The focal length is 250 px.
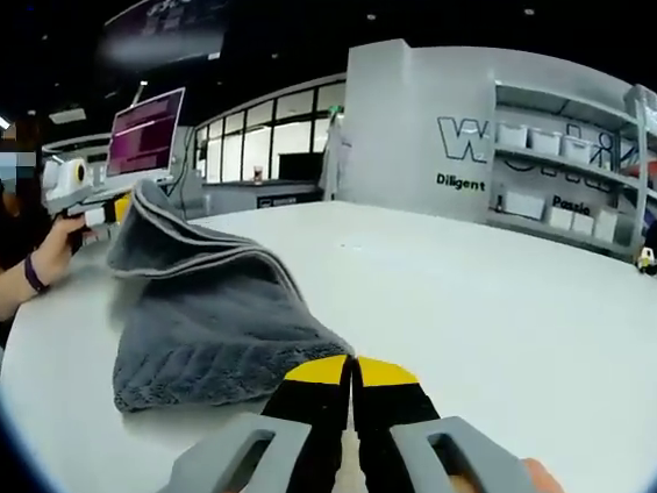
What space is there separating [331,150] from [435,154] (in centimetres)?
114.3

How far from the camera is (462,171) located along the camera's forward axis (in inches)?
87.74

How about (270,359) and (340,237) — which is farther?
(340,237)

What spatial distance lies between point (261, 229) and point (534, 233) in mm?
2415

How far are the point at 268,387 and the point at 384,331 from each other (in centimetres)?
12.3

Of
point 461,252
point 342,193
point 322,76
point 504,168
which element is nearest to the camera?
point 461,252

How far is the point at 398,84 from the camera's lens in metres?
2.259

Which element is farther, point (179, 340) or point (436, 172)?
point (436, 172)

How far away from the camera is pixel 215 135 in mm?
5446

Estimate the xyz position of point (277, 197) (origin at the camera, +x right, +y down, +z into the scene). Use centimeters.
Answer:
(-53.2, -50.8, 248.0)

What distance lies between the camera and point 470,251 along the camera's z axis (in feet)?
1.533

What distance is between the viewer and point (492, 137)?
57.71 inches

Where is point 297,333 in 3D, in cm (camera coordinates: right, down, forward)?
(-2.1, 5.6, 15.2)

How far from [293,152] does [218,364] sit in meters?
4.519

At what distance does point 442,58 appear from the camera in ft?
6.451

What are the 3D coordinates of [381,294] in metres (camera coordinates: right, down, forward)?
(0.064, 0.058, 0.286)

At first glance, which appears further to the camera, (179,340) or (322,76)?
(322,76)

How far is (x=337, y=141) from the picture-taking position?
2.597m

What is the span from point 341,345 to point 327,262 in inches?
9.75

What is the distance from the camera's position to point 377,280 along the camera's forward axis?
325mm

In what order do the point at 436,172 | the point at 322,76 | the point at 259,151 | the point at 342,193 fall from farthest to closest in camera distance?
the point at 259,151 → the point at 322,76 → the point at 342,193 → the point at 436,172

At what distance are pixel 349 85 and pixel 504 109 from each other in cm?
182.3

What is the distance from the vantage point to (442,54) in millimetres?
1945
